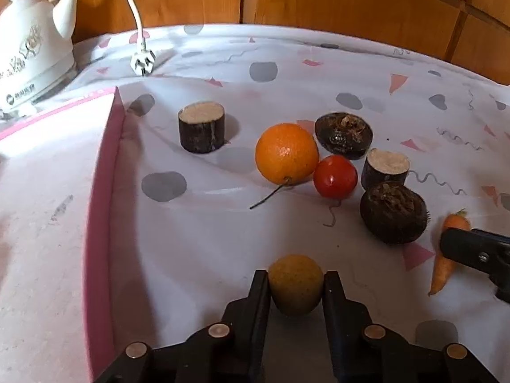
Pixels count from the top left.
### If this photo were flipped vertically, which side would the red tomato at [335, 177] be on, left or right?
right

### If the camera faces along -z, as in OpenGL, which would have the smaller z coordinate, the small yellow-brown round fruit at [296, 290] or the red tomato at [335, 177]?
the red tomato

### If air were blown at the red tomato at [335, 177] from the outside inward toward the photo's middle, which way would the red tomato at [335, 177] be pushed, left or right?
left

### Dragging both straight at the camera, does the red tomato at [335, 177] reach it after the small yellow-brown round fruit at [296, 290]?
yes

